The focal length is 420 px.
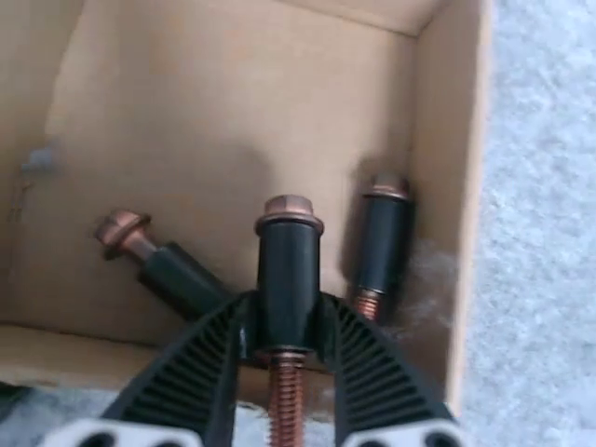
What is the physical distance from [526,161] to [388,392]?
148mm

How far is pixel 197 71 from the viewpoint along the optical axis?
173 millimetres

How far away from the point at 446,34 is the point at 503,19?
61 millimetres

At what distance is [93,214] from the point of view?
0.516 ft

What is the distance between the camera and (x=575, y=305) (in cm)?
18.7

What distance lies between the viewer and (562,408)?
0.18 m

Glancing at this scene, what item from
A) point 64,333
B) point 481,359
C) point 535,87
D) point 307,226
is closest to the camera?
point 307,226

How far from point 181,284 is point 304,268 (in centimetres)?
5.0

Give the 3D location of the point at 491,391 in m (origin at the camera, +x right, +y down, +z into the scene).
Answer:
(0.075, 0.069, 0.174)

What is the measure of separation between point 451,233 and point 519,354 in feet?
0.27

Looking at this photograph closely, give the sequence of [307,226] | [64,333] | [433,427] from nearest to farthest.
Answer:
1. [433,427]
2. [307,226]
3. [64,333]

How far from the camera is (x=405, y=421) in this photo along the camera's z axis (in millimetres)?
82

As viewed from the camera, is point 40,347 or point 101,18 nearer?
point 40,347

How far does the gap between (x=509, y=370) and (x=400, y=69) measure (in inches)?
5.41

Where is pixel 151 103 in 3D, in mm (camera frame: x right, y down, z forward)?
(-63, -48, 168)

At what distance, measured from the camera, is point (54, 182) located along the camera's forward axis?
0.16 meters

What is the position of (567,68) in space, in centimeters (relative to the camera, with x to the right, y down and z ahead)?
(12.6, -7.6, 20.5)

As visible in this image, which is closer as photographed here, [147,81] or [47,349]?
[47,349]

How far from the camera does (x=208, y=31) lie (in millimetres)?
176

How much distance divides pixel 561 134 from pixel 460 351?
0.13m

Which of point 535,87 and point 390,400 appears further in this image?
point 535,87

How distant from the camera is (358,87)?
0.600 feet

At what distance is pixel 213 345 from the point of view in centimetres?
10.0
